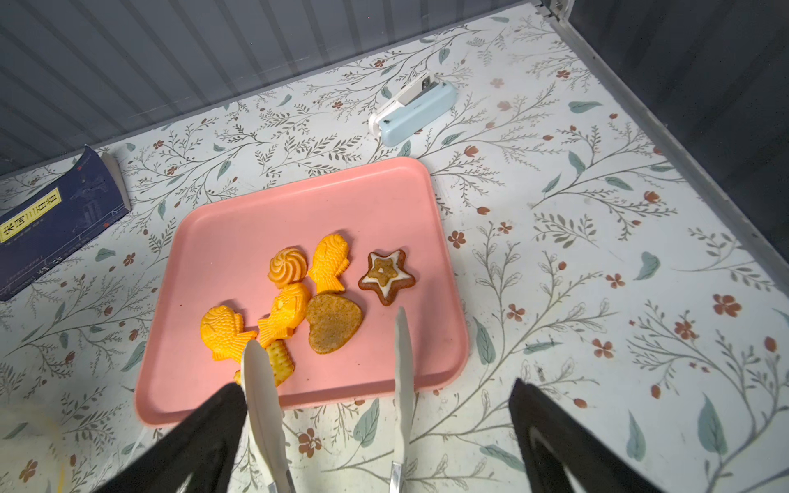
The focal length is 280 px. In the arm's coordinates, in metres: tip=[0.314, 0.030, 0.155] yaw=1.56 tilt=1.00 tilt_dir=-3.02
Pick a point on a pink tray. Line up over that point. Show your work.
Pink tray: at (374, 202)
Going straight down, the gripper lands at: (419, 408)
Offset right in the image: about -0.037 m
Offset up in the image: about 0.183 m
Image right, in the arm's axes = (cos(yaw), sin(yaw)) = (cos(1.56), sin(1.56)) = (0.011, 1.000)
Image up, in the arm's axes = (-sin(yaw), cos(yaw)) = (-1.000, 0.011)
Move = offset right * image right + offset up * image up = -0.037 * (0.011, 1.000) + 0.183 * (-1.000, 0.011) = (-0.183, -0.035) m
Target = tip + move = (0.314, 0.030) + (-0.183, -0.035) = (0.131, -0.005) m
Distance to move = sqrt((-0.183)^2 + (-0.035)^2) = 0.186 m
Lined up before moving (within 0.02 m)? 0.186 >= 0.02, so no
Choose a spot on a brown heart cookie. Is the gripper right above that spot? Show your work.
Brown heart cookie: at (335, 315)
Going straight down, the gripper lands at: (419, 408)
Offset right in the image: about -0.067 m
Offset up in the image: about 0.065 m
Image right, in the arm's axes = (cos(yaw), sin(yaw)) = (cos(1.56), sin(1.56)) = (0.011, 1.000)
Image up, in the arm's axes = (-sin(yaw), cos(yaw)) = (-1.000, 0.011)
Move = offset right * image right + offset up * image up = -0.067 * (0.011, 1.000) + 0.065 * (-1.000, 0.011) = (-0.066, -0.066) m
Target = tip + move = (0.314, 0.030) + (-0.066, -0.066) = (0.248, -0.036) m
Distance to move = sqrt((-0.066)^2 + (-0.066)^2) = 0.093 m
Lined up (within 0.02 m)? 0.093 >= 0.02, so no
